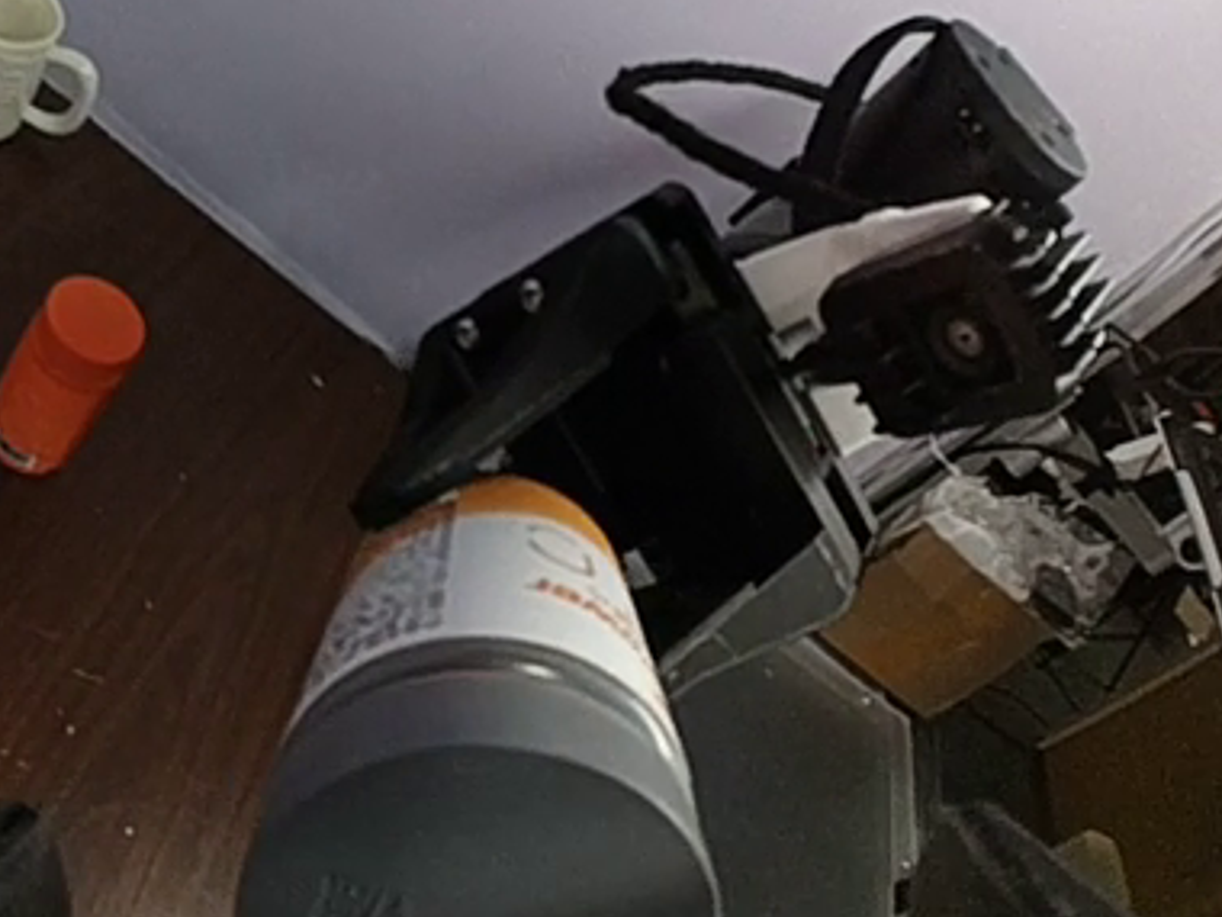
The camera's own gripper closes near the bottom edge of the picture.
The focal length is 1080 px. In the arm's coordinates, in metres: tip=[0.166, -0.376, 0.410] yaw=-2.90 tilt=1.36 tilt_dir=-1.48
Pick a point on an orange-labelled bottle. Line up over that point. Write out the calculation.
Orange-labelled bottle: pixel (85, 336)
Going straight down, the gripper lands at: (475, 889)
Gap right in the picture ≈ -0.033 m
Gap up in the picture ≈ 0.327 m
Picture right, in the arm's axes = (cos(yaw), sin(yaw)) = (cos(-2.90), sin(-2.90)) = (-0.971, -0.239)
Picture up, in the arm's axes = (-sin(yaw), cos(yaw)) = (0.239, -0.971)
Move = gap right × picture right + gap up × picture up = -0.033 × (-0.971, -0.239) + 0.327 × (0.239, -0.971) = (0.110, -0.310) m
Goal = tip + move = (0.166, -0.376) + (0.110, -0.310) = (0.276, -0.686) m
Length of the move = √(0.110² + (-0.310)²) = 0.329 m
Lined up before the move (within 0.02 m)? 0.329 ≥ 0.02, so no
